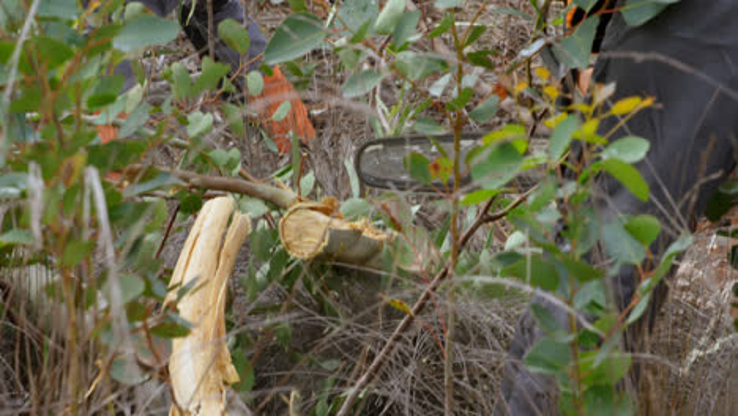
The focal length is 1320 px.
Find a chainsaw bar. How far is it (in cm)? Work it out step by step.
Location: (398, 150)
Opposite edges: (357, 169), (478, 144)
Apparent size = √((478 - 357)² + (169 - 144)²) = 124 px
True size ≈ 20.9 cm
Depth = focal length × true size / apparent size = 1320 × 20.9 / 124 = 222.5 cm
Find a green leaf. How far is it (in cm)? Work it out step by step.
Location: (145, 33)
Opposite edges: (114, 40), (178, 26)
Apparent size = √((178 - 114)² + (40 - 26)²) = 66 px
True size ≈ 7.9 cm
Depth = focal length × true size / apparent size = 1320 × 7.9 / 66 = 158.0 cm
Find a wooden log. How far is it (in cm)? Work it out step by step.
Location: (330, 235)
Opposite edges: (279, 222), (380, 249)
Apparent size = √((380 - 279)² + (249 - 222)²) = 105 px
True size ≈ 16.3 cm
Depth = focal length × true size / apparent size = 1320 × 16.3 / 105 = 204.9 cm
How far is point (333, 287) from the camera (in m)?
2.238
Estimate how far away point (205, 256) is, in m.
2.007
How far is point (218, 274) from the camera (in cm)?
200.9
